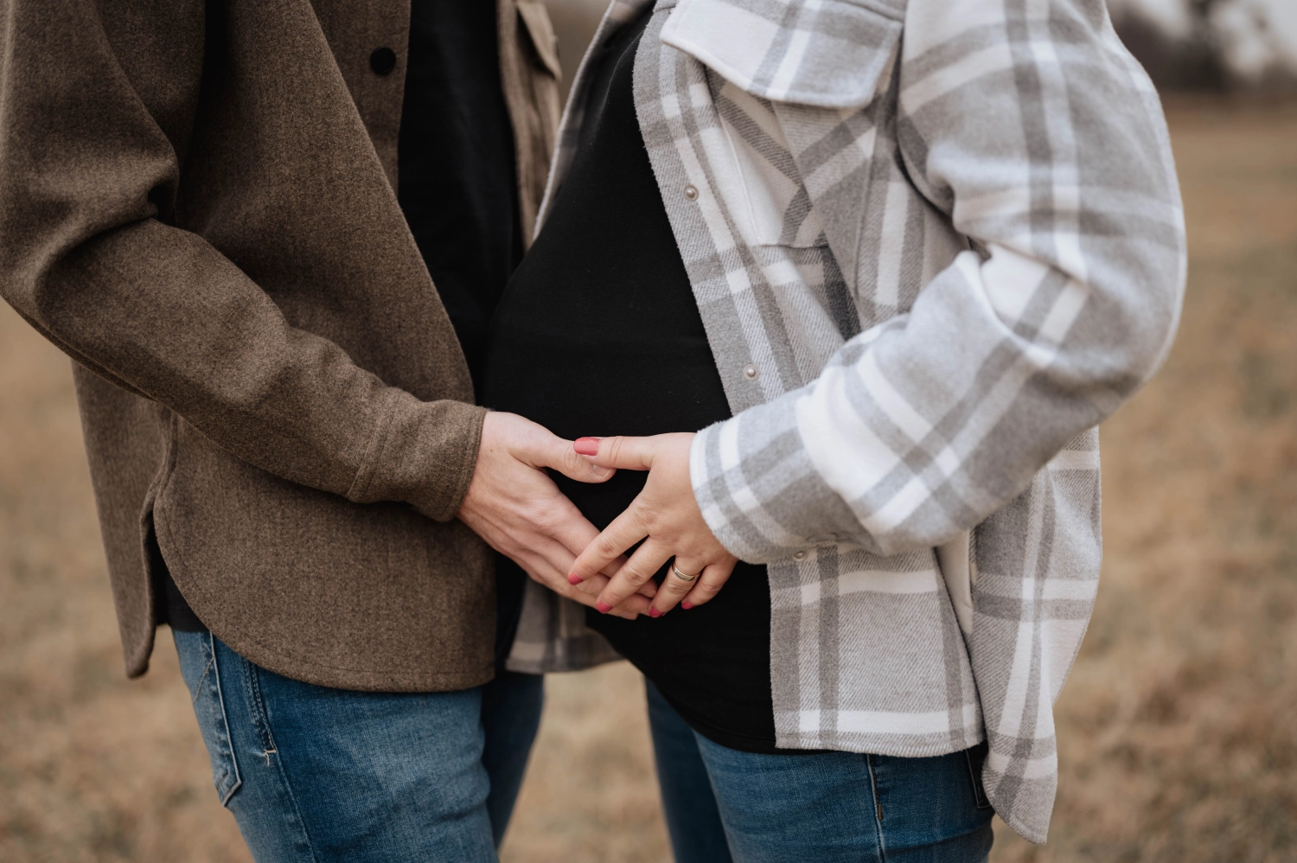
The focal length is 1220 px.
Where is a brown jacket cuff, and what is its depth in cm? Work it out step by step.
Pixel: (422, 455)
Edge pixels: (357, 502), (475, 405)
Size in pixels = √((475 - 357)² + (502 - 405)²) = 153 px
Real size ≈ 10.5 cm
Depth = focal length × real size / size in pixels = 1220 × 10.5 / 153 = 83.7 cm
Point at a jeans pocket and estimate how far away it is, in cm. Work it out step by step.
Pixel: (209, 707)
Edge pixels: (191, 632), (228, 803)
Size in pixels = √((228 - 191)² + (803 - 632)²) = 175 px
Real size ≈ 12.3 cm
Depth = focal length × real size / size in pixels = 1220 × 12.3 / 175 = 85.7 cm
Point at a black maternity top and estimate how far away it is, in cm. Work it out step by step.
Pixel: (630, 378)
Edge pixels: (599, 61), (718, 741)
Size in pixels = √((718 - 599)² + (741 - 61)²) = 690 px
Real size ≈ 47.7 cm
Depth = focal length × real size / size in pixels = 1220 × 47.7 / 690 = 84.3 cm
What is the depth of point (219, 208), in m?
0.835
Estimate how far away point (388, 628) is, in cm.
86.9
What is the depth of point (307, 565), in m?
0.853
